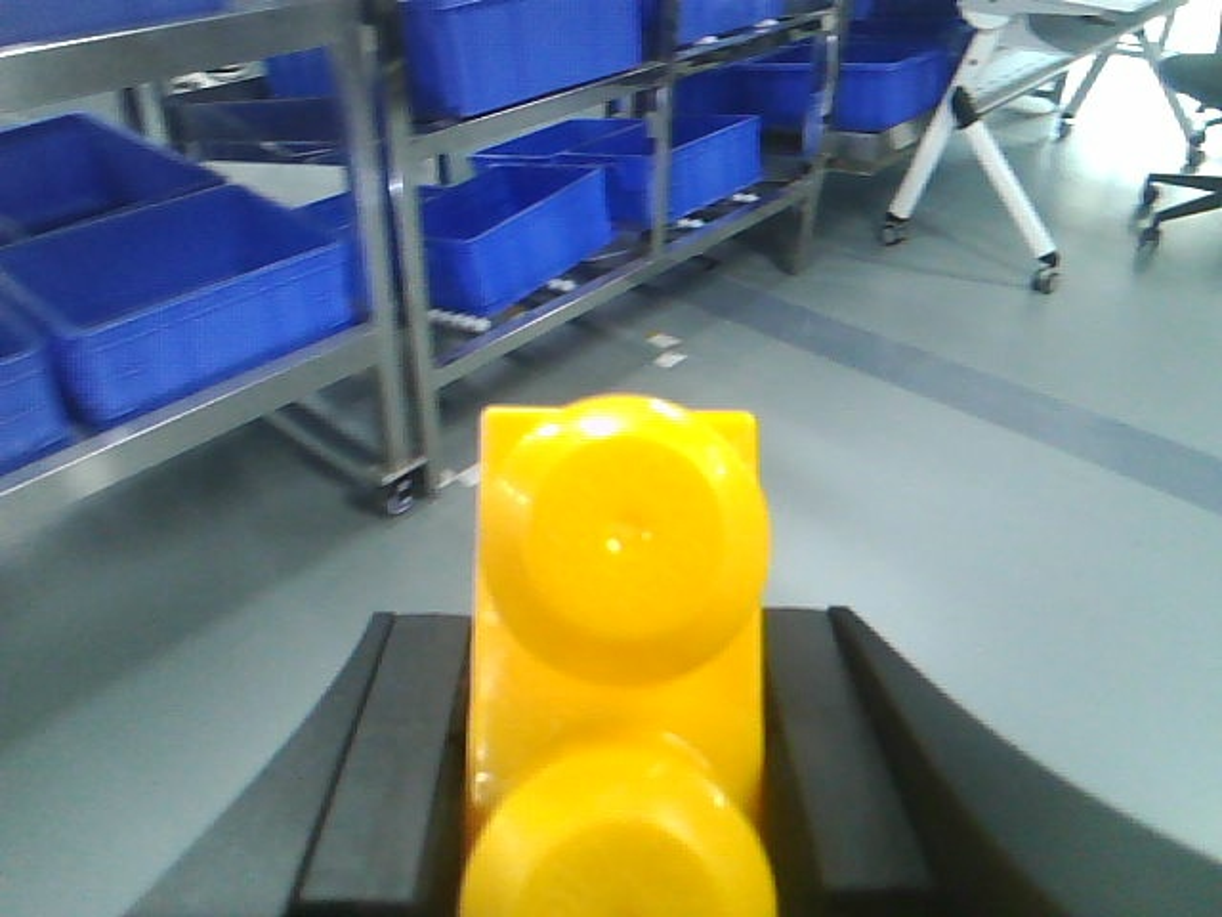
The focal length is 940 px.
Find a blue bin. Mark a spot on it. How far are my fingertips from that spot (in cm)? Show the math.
Where the fingertips would meet: pixel (611, 665), depth ~ 12.0 cm
Blue bin: pixel (149, 272), depth ~ 154.5 cm
Forward = object depth - fingertip depth = 154.5 - 12.0 = 142.5 cm
Right of the fingertips ~ -75.0 cm
Down from the fingertips ~ -28.7 cm
Distance = sqrt(forward**2 + right**2 + down**2) = sqrt(142.5**2 + (-75.0)**2 + (-28.7)**2) = 163.6 cm
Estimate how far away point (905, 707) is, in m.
0.091
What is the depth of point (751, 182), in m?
2.404
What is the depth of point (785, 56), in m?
2.571
